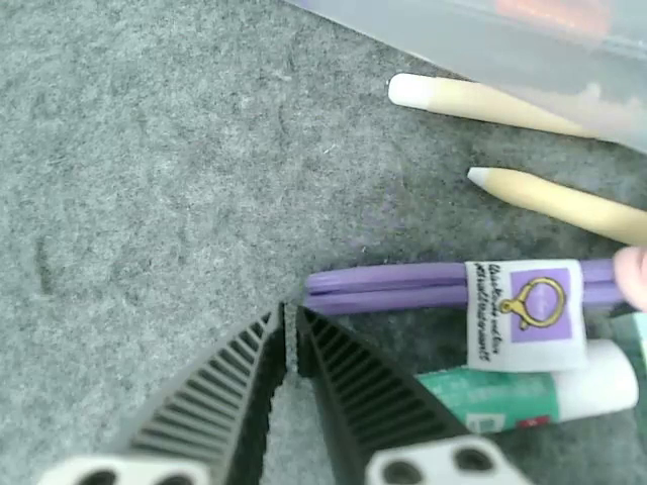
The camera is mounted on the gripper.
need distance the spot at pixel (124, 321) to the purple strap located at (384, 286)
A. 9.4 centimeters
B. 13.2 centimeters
A
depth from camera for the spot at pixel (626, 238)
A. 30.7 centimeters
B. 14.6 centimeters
B
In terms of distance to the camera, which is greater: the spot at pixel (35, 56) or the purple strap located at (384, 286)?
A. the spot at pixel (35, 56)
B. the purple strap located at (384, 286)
A
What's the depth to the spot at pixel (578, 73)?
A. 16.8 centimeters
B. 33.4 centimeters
A
